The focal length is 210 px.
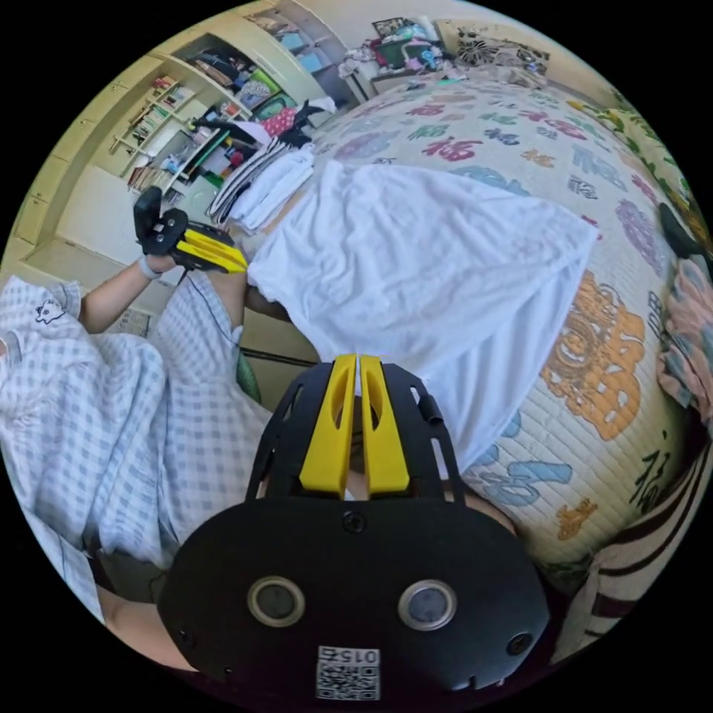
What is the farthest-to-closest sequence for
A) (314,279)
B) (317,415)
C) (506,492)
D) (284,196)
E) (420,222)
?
(284,196) → (314,279) → (420,222) → (506,492) → (317,415)

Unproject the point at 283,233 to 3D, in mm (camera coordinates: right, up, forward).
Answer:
(-147, 269, 373)

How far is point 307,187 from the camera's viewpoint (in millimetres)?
397

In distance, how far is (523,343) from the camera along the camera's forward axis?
0.524 feet

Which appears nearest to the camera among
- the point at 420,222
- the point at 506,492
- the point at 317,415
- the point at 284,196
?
the point at 317,415

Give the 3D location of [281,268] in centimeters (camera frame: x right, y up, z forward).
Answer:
(-13.2, 17.3, 34.7)

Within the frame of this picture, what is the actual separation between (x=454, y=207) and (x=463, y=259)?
93 millimetres

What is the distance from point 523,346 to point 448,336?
7.6 cm

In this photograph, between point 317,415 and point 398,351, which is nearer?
point 317,415

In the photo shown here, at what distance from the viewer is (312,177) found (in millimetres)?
400

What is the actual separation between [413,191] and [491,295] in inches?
8.38

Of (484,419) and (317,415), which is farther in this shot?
(484,419)

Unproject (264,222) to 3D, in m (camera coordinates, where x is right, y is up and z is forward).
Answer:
(-0.218, 0.343, 0.416)

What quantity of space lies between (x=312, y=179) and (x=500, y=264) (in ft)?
1.616

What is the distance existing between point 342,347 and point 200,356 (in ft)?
0.775

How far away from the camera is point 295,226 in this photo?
36.3cm

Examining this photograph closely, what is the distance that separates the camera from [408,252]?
23.2 cm

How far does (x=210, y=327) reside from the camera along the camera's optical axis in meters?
0.327

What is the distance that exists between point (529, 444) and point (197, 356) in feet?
1.461

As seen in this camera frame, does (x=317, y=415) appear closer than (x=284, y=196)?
Yes

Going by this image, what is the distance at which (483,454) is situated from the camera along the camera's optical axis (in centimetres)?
16.8

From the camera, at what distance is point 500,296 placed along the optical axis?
0.174 m

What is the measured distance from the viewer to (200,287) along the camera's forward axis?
0.348m
